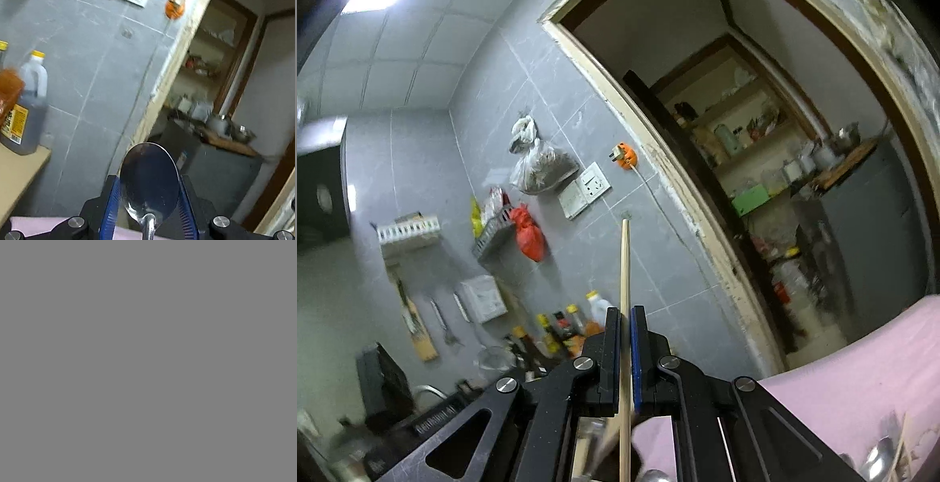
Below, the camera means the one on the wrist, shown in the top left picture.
Distance of the doorway at (256, 79) from the lens? 158.8 centimeters
Work out how far the steel spoon at (150, 187) is from the camera's viewpoint. 11.3 centimeters
quick check: the surface at (242, 82) or the surface at (24, 148) closer to cam? the surface at (24, 148)
The surface at (122, 20) — depth? 52.6 centimeters
